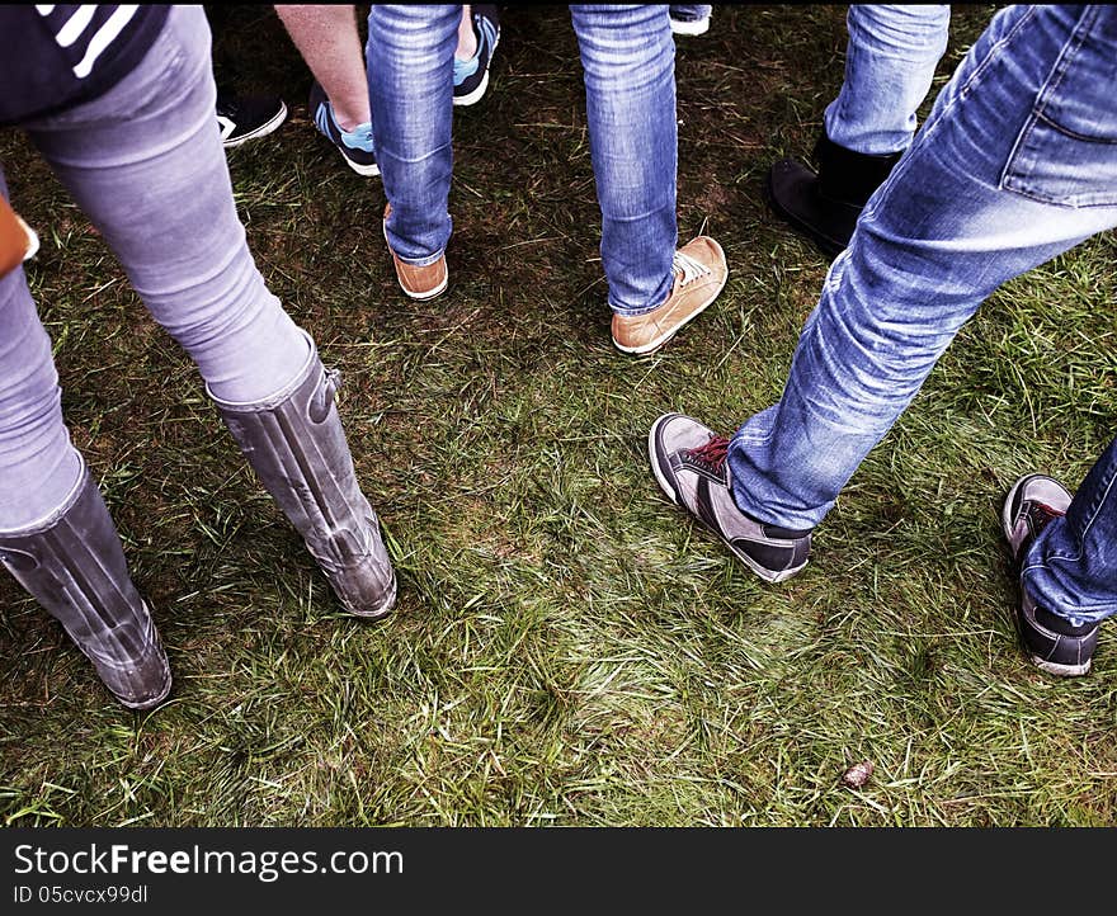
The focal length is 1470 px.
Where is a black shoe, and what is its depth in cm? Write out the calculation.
Position in the image: (1033, 619)
Opposite edges: (1026, 475), (1064, 675)
Apparent size = sqrt((1064 - 1026)**2 + (675 - 475)**2) = 204 px
Physical size ~ 28.6 cm
Distance = focal length * physical size / apparent size = 1470 * 28.6 / 204 = 206.1 cm
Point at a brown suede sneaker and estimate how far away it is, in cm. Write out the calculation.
Position in the image: (682, 300)
Opposite edges: (626, 352), (721, 250)
Apparent size = sqrt((721 - 626)**2 + (352 - 250)**2) = 139 px
Physical size ~ 22.4 cm
Distance = focal length * physical size / apparent size = 1470 * 22.4 / 139 = 236.9 cm
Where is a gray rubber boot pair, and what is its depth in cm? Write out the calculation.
Position in the image: (316, 485)
Opposite edges: (276, 393), (380, 614)
Apparent size = sqrt((380 - 276)**2 + (614 - 393)**2) = 244 px
Physical size ~ 30.5 cm
Distance = focal length * physical size / apparent size = 1470 * 30.5 / 244 = 183.8 cm
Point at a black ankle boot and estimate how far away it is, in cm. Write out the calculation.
Position in the image: (828, 192)
Opposite edges: (782, 216), (898, 152)
Apparent size = sqrt((898 - 782)**2 + (216 - 152)**2) = 132 px
Physical size ~ 22.2 cm
Distance = focal length * physical size / apparent size = 1470 * 22.2 / 132 = 247.2 cm
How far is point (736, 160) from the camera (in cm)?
264.6
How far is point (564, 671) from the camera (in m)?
2.044
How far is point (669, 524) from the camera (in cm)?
218.6
